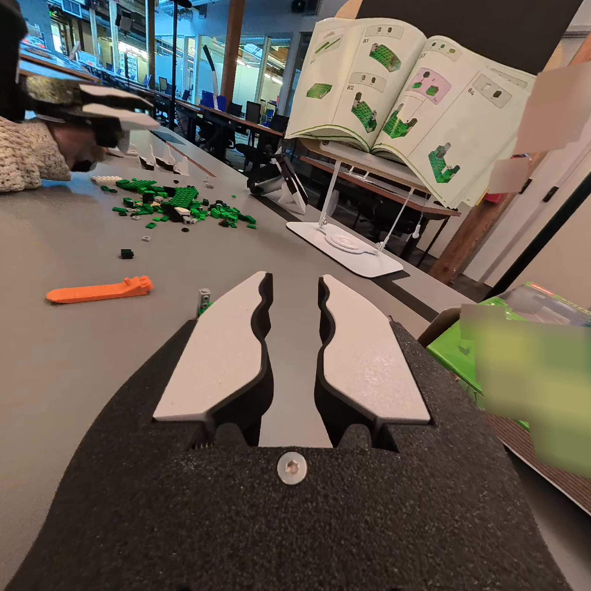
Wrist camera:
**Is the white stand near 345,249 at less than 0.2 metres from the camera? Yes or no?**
no

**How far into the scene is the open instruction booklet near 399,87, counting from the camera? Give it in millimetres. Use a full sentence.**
The camera is separated from the open instruction booklet near 399,87 by 390 millimetres.

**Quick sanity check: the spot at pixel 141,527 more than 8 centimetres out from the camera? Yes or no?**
no

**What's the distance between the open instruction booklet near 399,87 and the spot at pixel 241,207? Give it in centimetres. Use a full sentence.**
Measured in 3D, the distance from the open instruction booklet near 399,87 to the spot at pixel 241,207 is 34.5 centimetres.

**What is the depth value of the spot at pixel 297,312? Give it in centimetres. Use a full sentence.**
Seen from the camera, the spot at pixel 297,312 lies at a depth of 28.7 centimetres.

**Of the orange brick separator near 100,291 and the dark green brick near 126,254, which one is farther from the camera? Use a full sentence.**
Between the dark green brick near 126,254 and the orange brick separator near 100,291, the more distant from the lens is the dark green brick.

